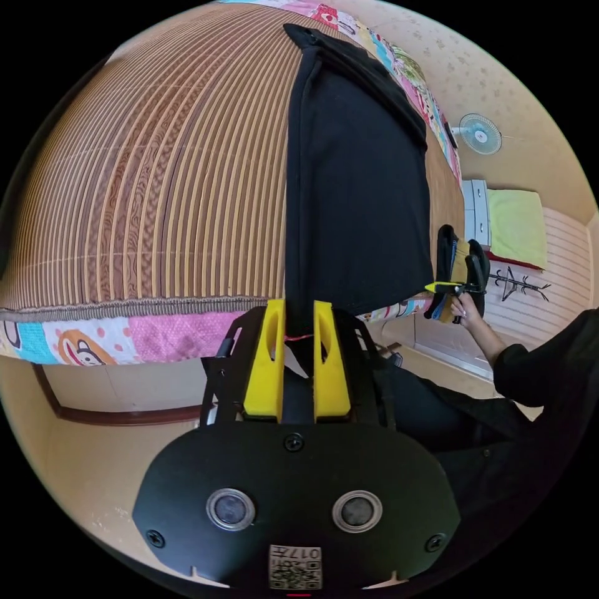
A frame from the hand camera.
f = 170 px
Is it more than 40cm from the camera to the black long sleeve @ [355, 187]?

no

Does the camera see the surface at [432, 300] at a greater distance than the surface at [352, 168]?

yes

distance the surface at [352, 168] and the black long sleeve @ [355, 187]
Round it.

3cm

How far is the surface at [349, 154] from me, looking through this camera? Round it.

18cm

